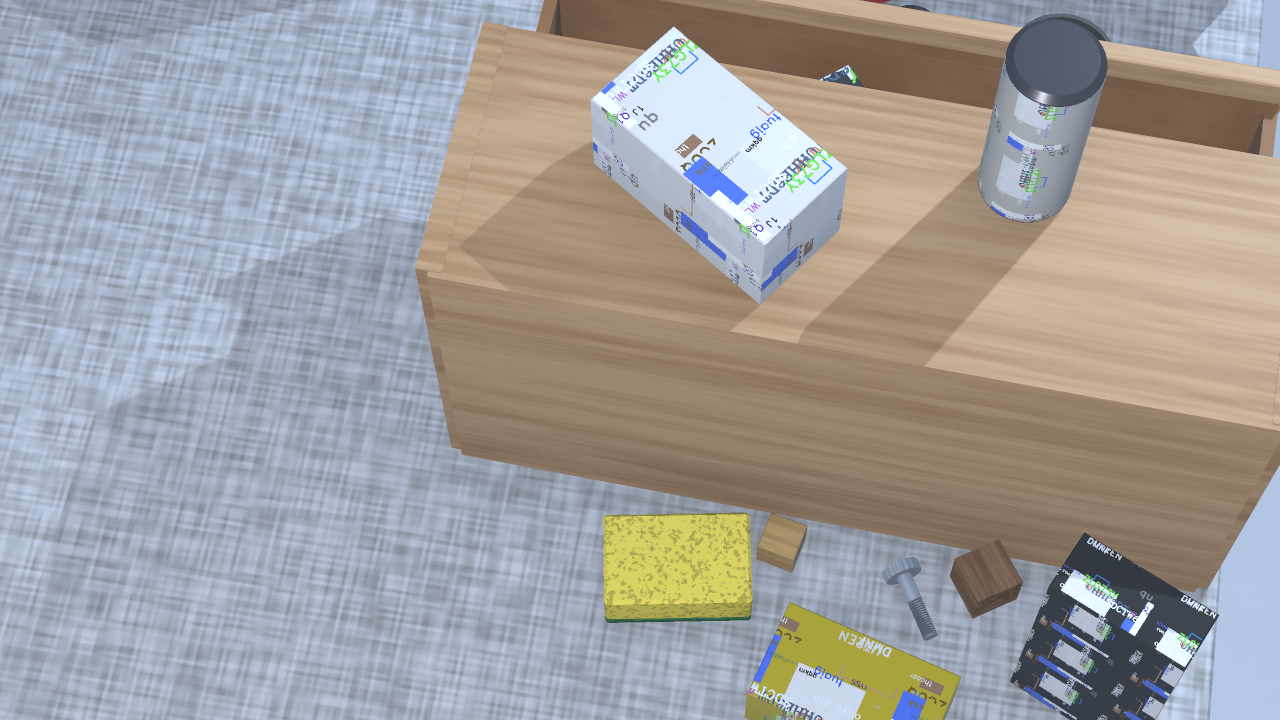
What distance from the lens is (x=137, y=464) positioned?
160.0 centimetres

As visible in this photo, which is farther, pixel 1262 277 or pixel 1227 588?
pixel 1227 588

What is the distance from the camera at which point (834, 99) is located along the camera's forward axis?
1.415 meters

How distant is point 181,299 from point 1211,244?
27.11 inches

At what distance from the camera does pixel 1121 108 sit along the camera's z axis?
1477mm

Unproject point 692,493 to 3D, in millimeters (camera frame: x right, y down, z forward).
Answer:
(34, 86, 1578)

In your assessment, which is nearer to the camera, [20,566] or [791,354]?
[791,354]

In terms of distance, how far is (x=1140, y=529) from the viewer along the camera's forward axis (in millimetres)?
1482

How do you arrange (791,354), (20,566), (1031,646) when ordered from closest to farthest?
1. (791,354)
2. (1031,646)
3. (20,566)

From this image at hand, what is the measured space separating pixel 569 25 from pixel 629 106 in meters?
0.204

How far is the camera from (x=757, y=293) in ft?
4.429

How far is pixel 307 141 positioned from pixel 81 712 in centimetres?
42.7

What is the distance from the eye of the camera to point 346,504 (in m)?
1.586

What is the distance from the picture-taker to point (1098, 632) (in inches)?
54.38

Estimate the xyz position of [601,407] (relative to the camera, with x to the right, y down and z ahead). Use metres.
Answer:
(-0.023, 0.029, 1.484)

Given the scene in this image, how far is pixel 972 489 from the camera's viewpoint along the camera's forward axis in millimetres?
1480

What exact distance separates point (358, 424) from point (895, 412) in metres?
0.391
